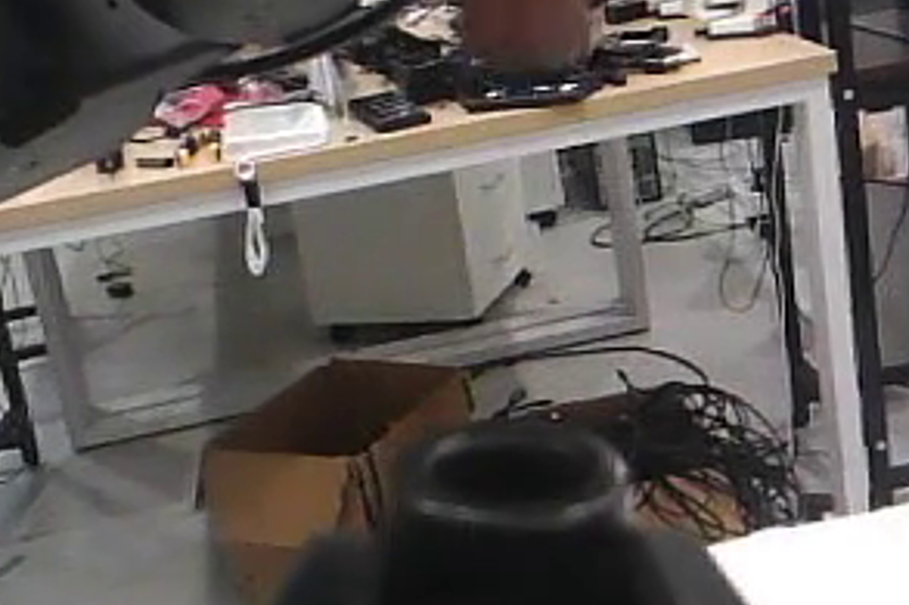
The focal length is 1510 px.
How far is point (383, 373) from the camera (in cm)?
252.8
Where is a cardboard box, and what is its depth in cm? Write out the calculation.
Location: (296, 470)
Edge pixels: (217, 544), (437, 367)
Size in the image = √((437 − 217)² + (544 − 367)²) = 282 px
Real size ≈ 45.7 cm
Depth = focal length × real size ÷ size in the image = 1510 × 45.7 ÷ 282 = 244.7 cm
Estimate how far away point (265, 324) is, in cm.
360.6
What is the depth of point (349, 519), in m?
2.20
